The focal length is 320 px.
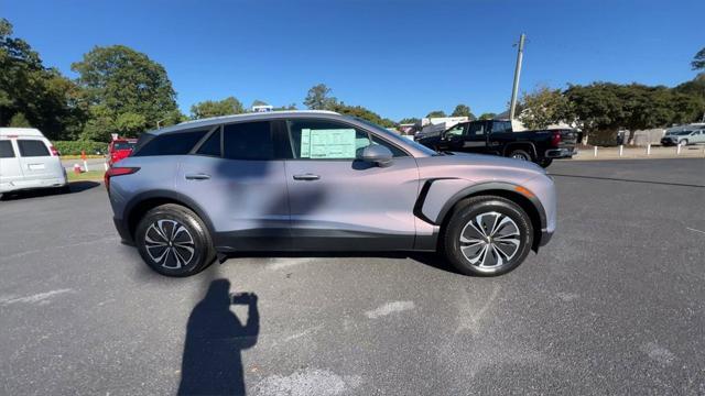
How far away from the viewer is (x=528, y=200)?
3.08 metres

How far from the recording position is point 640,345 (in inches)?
84.1

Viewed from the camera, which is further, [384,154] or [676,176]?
[676,176]

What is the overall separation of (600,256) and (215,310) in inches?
161

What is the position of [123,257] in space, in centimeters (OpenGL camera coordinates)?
(-284, -75, -399)

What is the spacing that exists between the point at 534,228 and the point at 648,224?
3034 millimetres

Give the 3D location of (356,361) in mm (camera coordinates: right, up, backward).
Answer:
(25, -1070, -2102)

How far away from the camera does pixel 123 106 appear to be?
58.5m

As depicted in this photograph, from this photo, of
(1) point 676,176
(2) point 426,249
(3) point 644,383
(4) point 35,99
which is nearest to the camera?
(3) point 644,383

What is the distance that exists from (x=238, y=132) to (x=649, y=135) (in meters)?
46.4

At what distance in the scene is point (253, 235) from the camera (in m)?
3.16

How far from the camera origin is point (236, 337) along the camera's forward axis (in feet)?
7.85

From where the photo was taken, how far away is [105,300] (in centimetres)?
298

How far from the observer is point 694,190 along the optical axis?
23.9ft

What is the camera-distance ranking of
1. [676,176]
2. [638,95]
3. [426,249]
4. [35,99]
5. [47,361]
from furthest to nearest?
[35,99] > [638,95] > [676,176] > [426,249] > [47,361]

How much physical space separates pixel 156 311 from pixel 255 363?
123cm

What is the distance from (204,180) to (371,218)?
65.8 inches

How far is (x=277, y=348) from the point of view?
226 cm

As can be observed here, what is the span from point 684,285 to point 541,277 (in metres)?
1.17

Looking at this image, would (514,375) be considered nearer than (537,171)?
Yes

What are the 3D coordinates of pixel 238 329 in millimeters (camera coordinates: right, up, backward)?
(-884, -1021, -2492)

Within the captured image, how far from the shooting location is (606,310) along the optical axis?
255 centimetres
